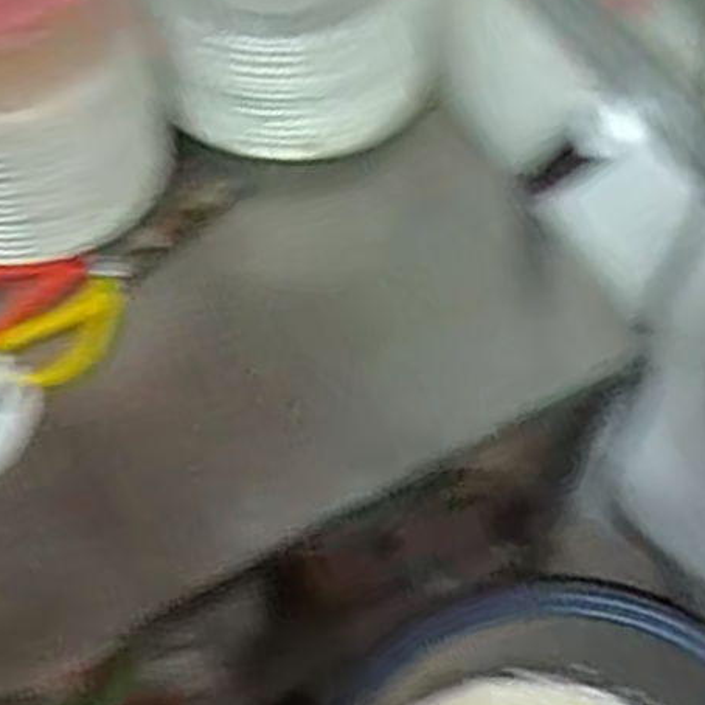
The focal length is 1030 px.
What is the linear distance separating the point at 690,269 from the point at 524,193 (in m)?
0.16

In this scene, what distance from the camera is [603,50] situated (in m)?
0.99

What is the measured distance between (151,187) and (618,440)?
18.22 inches

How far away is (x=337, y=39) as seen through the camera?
0.79 metres

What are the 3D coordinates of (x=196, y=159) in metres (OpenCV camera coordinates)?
(-0.123, -0.150, 0.842)

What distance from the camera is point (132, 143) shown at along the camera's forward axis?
793mm

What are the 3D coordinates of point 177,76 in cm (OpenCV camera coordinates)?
(-12.8, -19.9, 79.1)

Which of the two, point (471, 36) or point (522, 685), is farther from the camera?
point (471, 36)

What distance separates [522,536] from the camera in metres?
1.05

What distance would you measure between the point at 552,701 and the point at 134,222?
0.50 metres

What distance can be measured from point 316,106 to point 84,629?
0.43 metres

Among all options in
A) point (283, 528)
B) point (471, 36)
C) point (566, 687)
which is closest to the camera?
point (283, 528)

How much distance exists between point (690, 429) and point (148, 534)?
477mm

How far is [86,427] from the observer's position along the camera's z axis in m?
0.78

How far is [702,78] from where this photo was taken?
65.9cm

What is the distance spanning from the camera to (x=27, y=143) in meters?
0.74

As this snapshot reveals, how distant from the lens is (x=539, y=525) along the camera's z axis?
1.04 meters

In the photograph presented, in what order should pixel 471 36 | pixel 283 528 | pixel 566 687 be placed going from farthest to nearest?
1. pixel 471 36
2. pixel 566 687
3. pixel 283 528

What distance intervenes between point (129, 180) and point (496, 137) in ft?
1.38

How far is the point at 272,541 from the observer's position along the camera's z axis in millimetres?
704

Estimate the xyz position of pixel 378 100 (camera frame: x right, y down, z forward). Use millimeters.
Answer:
(20, -195, 844)

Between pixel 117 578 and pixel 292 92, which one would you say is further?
pixel 292 92
